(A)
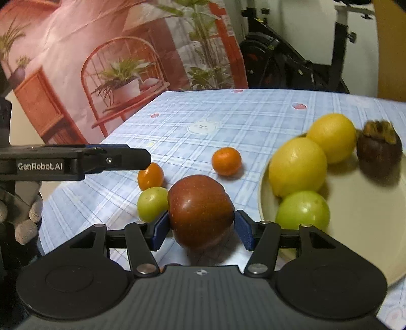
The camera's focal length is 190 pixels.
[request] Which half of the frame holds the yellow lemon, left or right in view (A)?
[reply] right
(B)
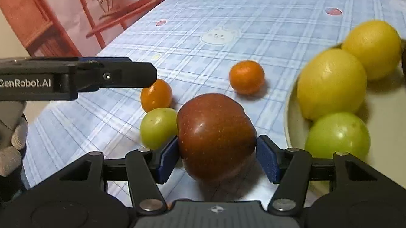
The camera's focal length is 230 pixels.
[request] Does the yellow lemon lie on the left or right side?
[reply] right
